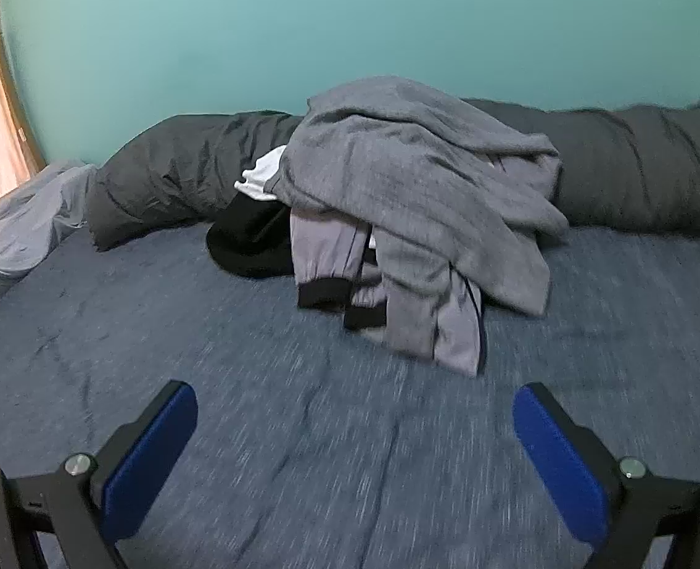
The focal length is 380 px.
Input: What is the depth value of pixel (391, 355)? Round it.
Output: 0.47 m
Input: Let me check the distance from pixel (391, 355) to pixel (646, 66). Round it.
Output: 0.96 m
Input: Estimate how far pixel (388, 0) lies from pixel (328, 99) in the physical scene. Round it.
Output: 0.44 m
Input: I need the depth offset of pixel (328, 99) relative to pixel (456, 255), please. Round it.
Output: 0.12 m
Input: does the camera sit more than 2 m from pixel (388, 0)
Yes or no?
Output: no
Input: What's the z-distance of pixel (638, 52) from the camera? Round it.
Output: 0.60 m
Input: the depth at pixel (646, 66)? Round it.
Output: 0.61 m
Input: Looking at this photo, what's the depth of pixel (420, 194)? Round it.
Output: 0.46 m
